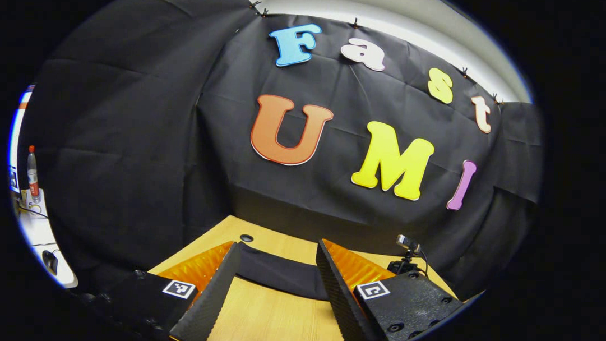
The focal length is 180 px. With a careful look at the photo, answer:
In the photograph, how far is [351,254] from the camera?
11.5 centimetres

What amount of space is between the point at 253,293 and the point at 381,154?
675mm

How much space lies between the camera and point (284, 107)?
26.39 inches

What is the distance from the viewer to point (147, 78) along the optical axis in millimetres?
382

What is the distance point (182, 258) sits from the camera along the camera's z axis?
13.72 inches

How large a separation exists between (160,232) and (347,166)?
885mm

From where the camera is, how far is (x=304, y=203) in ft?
2.24

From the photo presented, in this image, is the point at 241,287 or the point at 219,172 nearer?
the point at 241,287

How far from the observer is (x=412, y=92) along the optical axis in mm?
632

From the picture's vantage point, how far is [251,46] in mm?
653

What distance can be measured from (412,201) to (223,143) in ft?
2.80

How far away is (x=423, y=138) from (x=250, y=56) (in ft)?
2.92

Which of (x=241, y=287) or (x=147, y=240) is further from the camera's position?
(x=147, y=240)

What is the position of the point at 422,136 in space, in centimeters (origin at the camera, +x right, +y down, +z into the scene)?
(52.4, -16.5, 63.5)

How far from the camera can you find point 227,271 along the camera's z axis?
0.321 ft

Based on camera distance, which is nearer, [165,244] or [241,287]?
[241,287]

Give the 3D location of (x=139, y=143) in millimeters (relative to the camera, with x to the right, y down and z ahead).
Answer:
(-600, -117, 446)
